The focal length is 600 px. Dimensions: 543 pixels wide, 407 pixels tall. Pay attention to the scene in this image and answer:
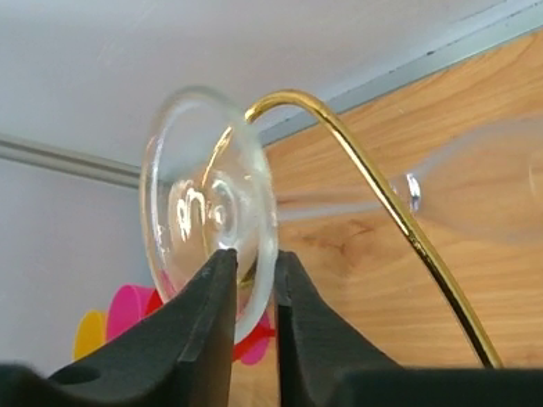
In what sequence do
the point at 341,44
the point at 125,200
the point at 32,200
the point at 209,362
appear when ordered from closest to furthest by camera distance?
1. the point at 209,362
2. the point at 341,44
3. the point at 32,200
4. the point at 125,200

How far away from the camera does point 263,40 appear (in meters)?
0.588

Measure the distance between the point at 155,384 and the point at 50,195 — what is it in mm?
914

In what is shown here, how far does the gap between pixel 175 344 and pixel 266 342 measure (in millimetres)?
616

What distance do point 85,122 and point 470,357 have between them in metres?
0.576

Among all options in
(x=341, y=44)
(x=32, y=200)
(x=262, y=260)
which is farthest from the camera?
(x=32, y=200)

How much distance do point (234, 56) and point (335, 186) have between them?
175mm

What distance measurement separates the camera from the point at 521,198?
0.464 m

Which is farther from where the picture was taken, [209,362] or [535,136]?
[535,136]

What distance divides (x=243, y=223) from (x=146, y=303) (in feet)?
1.571

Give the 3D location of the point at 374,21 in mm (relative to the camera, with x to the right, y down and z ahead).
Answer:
(95, -168, 544)

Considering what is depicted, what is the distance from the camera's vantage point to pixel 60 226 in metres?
0.921

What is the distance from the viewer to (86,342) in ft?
2.319

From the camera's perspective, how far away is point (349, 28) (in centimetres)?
55.9

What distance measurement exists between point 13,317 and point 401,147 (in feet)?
2.003

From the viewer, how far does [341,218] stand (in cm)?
62.9

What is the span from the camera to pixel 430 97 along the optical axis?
0.561m

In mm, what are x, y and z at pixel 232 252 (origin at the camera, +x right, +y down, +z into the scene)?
(-10, 12, 145)

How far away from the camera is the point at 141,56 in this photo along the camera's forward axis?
62.8 cm

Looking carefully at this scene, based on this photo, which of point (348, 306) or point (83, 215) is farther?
point (83, 215)

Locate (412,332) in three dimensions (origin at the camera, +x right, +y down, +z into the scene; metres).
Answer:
(0.124, 0.114, 0.526)

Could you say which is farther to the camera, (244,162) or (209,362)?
(244,162)

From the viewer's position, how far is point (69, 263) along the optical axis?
3.025ft
